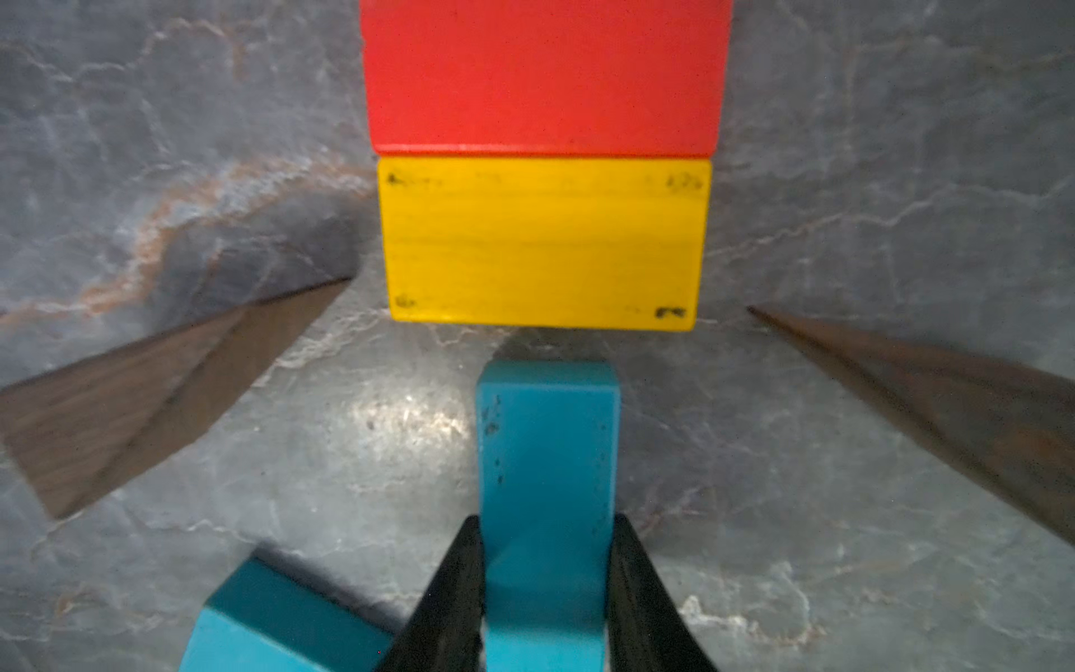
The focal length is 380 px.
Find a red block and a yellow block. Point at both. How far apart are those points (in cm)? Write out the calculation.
Red block: at (557, 78), depth ≈ 6.3 cm
Yellow block: at (520, 241), depth ≈ 6.9 cm
Difference across the image ≈ 2.5 cm
Depth difference = 6.9 - 6.3 = 0.6 cm
Straight-line distance = √(difference across the image² + depth difference²) = √(2.5² + 0.6²) = 2.6 cm
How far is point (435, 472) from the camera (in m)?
0.10
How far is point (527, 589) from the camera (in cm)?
8.4
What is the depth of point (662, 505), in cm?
9.7
